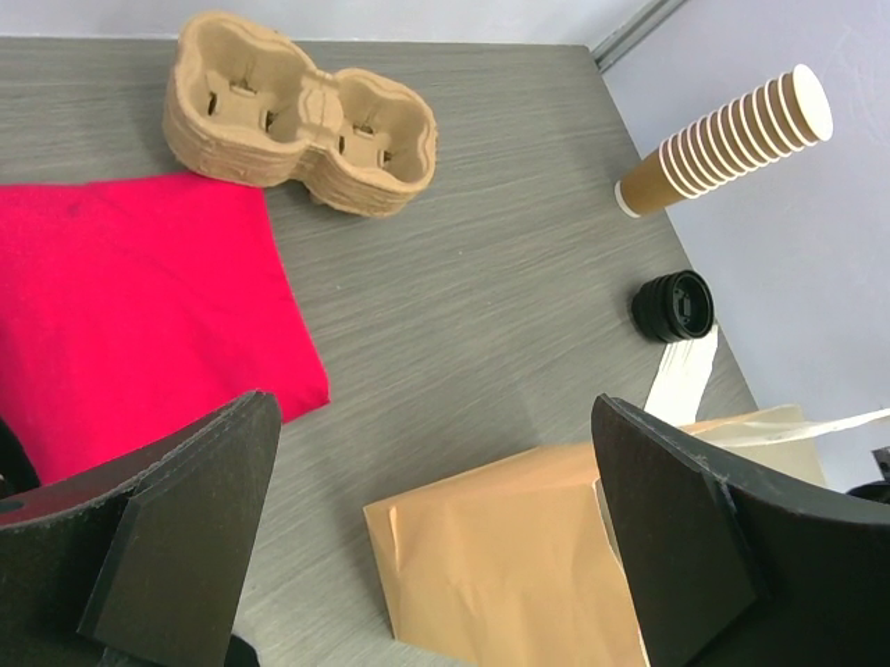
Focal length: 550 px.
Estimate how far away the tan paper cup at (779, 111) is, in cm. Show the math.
Real size ≈ 8.3 cm
Edge pixels: (767, 83), (798, 150)
Size in the image = sqrt((798 - 767)^2 + (150 - 83)^2) = 74 px
Depth = focal length * real size / size in the image = 550 * 8.3 / 74 = 61.7 cm
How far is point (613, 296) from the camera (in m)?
0.723
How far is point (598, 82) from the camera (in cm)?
85.4
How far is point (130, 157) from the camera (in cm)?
44.2
